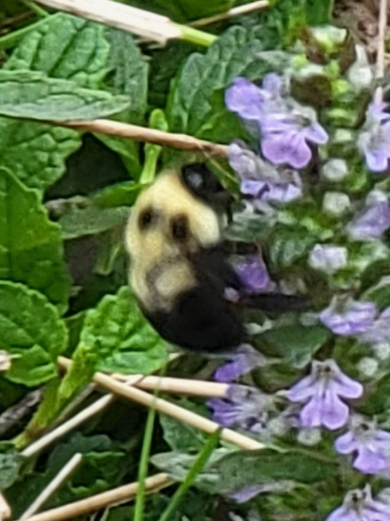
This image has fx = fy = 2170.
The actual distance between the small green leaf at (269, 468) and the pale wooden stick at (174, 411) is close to 0.023 m.
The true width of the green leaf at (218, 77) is 0.009 m.
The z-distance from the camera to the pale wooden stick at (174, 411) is 0.224 m.
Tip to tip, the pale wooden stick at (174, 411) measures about 0.023 m.
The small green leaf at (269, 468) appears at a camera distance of 0.203 m.
